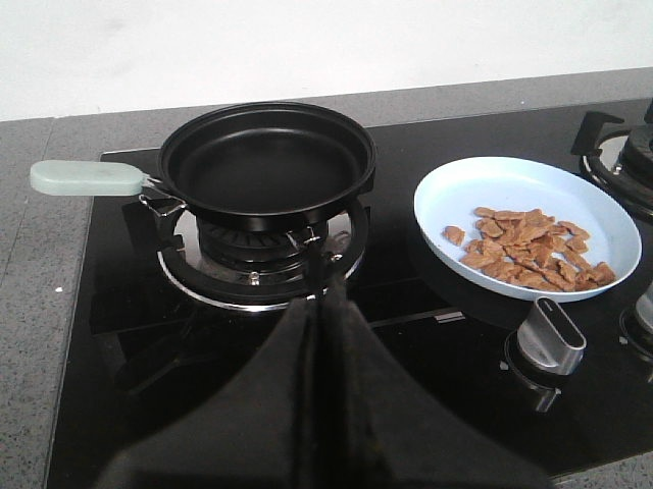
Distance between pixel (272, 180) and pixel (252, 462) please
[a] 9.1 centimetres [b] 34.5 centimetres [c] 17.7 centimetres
[b] 34.5 centimetres
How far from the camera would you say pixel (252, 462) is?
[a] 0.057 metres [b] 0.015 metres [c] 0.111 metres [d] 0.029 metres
[a] 0.057 metres
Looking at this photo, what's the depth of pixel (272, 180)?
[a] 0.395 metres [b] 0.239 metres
[a] 0.395 metres
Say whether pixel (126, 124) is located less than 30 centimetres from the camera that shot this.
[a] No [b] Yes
[a] No
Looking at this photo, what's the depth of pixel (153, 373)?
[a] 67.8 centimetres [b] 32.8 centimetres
[b] 32.8 centimetres
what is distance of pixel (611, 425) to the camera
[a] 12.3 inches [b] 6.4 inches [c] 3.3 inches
[a] 12.3 inches
